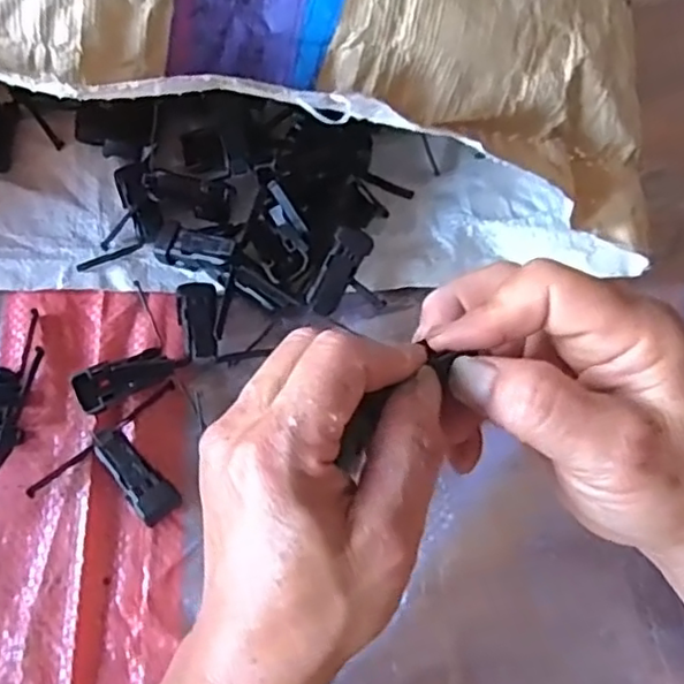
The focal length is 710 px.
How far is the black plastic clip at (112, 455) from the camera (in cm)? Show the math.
Opposite edges: (27, 495), (174, 382)
Actual size ≈ 8.5 cm
Size in pixels = √((174 - 27)² + (495 - 382)²) = 185 px
Distance = focal length · actual size / size in pixels = 710 · 8.5 / 185 = 32.6 cm
